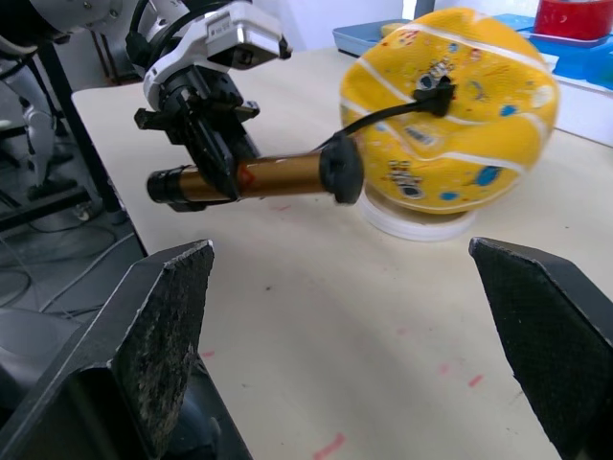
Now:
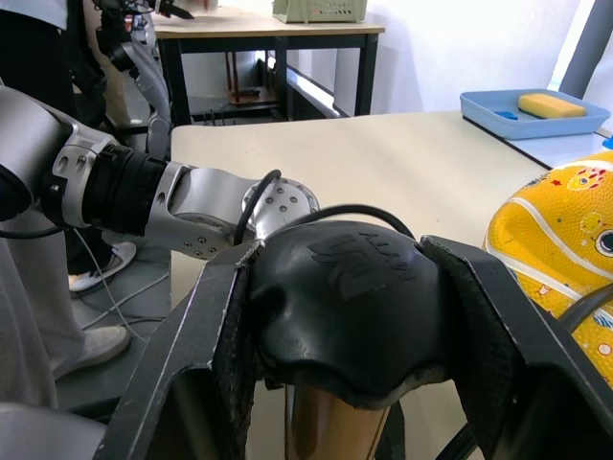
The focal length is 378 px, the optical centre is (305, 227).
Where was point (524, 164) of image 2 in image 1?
hidden
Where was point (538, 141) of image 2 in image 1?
hidden
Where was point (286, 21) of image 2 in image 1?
out of view
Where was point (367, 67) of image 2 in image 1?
hidden
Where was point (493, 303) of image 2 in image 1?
on the gripper
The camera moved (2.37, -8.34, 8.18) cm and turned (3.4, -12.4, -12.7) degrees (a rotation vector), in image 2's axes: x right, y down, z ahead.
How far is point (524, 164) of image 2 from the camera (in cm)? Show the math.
In image 1: hidden, so can't triangulate
Depth by eye ≈ 55.7 cm
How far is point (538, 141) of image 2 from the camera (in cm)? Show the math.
In image 1: hidden, so can't triangulate
Depth by eye ≈ 62.0 cm
